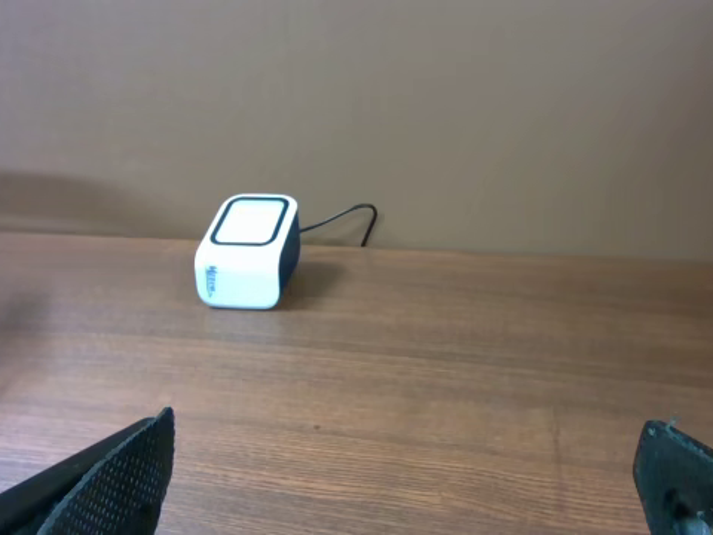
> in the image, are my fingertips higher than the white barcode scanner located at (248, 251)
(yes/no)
No
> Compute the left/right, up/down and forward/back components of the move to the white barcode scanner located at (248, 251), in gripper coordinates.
Left: 15.9 cm, down: 11.7 cm, forward: 37.3 cm
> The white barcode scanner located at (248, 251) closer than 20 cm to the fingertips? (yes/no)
No
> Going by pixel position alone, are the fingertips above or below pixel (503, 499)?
Above
